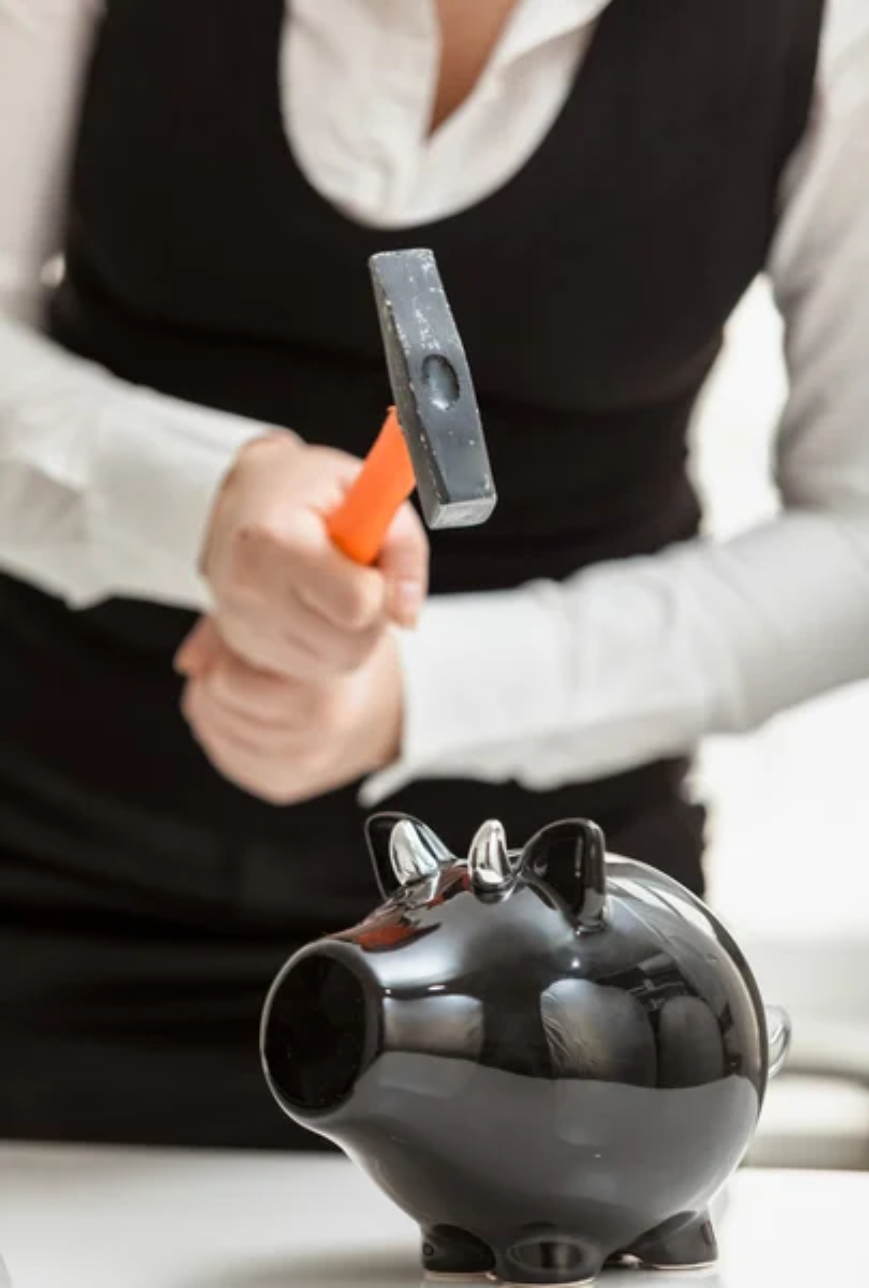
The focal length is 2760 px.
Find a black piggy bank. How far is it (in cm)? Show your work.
Pixel: (528, 1055)
Edges: (310, 947), (743, 1153)
Size in pixels = sqrt((743 - 310)**2 + (1153 - 947)**2) = 480 px
Physical size ~ 16.6 cm
Distance = focal length * physical size / size in pixels = 2760 * 16.6 / 480 = 95.5 cm
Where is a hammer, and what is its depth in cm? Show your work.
Pixel: (419, 417)
Edges: (370, 563), (425, 252)
Size in pixels = sqrt((425 - 370)**2 + (563 - 252)**2) = 316 px
Physical size ~ 10.5 cm
Distance = focal length * physical size / size in pixels = 2760 * 10.5 / 316 = 91.7 cm
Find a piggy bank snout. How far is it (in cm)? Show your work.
Pixel: (318, 1031)
Edges: (303, 1121), (335, 945)
Size in pixels = sqrt((335 - 303)**2 + (1121 - 945)**2) = 179 px
Physical size ~ 6.1 cm
Distance = focal length * physical size / size in pixels = 2760 * 6.1 / 179 = 94.1 cm
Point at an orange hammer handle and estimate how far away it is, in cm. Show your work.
Pixel: (374, 496)
Edges: (350, 557), (398, 417)
Size in pixels = sqrt((398 - 350)**2 + (557 - 417)**2) = 148 px
Physical size ~ 5.7 cm
Distance = focal length * physical size / size in pixels = 2760 * 5.7 / 148 = 106.3 cm
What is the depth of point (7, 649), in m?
1.468
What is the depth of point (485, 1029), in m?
0.939
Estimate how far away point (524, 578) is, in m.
1.473
